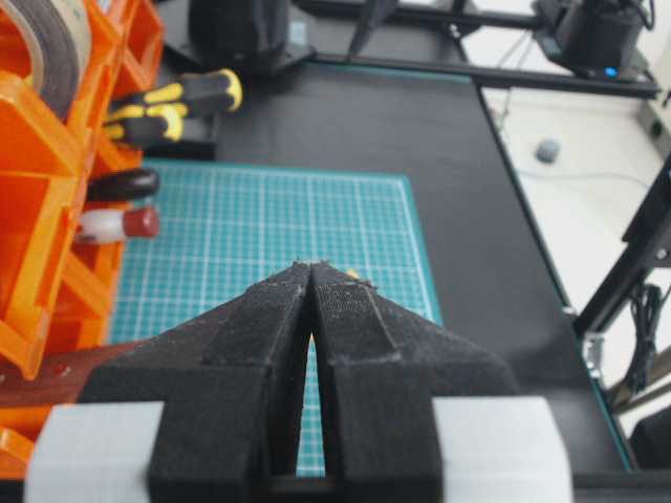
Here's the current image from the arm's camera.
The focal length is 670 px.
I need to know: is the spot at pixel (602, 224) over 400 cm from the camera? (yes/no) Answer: no
